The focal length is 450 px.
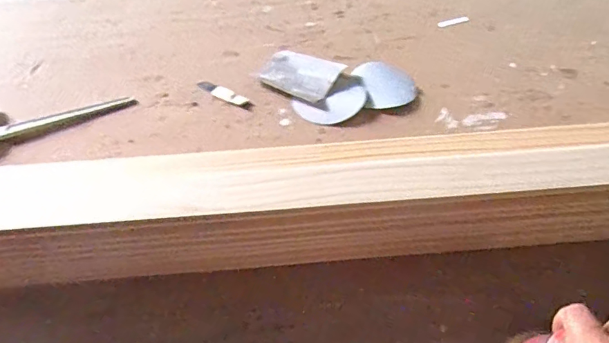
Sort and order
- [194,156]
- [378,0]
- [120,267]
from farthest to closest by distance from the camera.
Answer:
1. [378,0]
2. [194,156]
3. [120,267]

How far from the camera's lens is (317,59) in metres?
0.801

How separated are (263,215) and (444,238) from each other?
0.212 meters

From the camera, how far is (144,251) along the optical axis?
1.582ft

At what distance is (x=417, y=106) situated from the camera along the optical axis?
739 mm

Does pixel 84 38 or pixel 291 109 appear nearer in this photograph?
pixel 291 109

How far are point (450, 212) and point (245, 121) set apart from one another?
366 millimetres

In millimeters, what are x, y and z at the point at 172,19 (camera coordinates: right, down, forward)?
(-264, -304, 910)

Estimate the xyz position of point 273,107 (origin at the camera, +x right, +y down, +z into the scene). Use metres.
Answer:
(-0.051, -0.104, 0.738)

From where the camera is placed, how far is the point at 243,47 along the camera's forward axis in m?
0.848

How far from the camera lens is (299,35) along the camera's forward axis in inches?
34.78

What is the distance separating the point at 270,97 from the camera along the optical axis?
75.3 cm

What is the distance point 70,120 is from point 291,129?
0.347m

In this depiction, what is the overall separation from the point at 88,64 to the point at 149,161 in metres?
0.312

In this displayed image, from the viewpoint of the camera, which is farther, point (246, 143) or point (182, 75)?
point (182, 75)

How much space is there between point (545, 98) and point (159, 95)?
0.641m

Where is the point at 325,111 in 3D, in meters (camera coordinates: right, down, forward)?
(0.034, -0.096, 0.731)

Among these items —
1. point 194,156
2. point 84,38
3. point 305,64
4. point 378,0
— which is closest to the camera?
point 194,156

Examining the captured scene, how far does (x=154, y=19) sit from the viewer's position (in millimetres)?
923

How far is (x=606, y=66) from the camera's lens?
0.831 m

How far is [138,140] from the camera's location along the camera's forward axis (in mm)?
692

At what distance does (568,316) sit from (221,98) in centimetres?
56.9
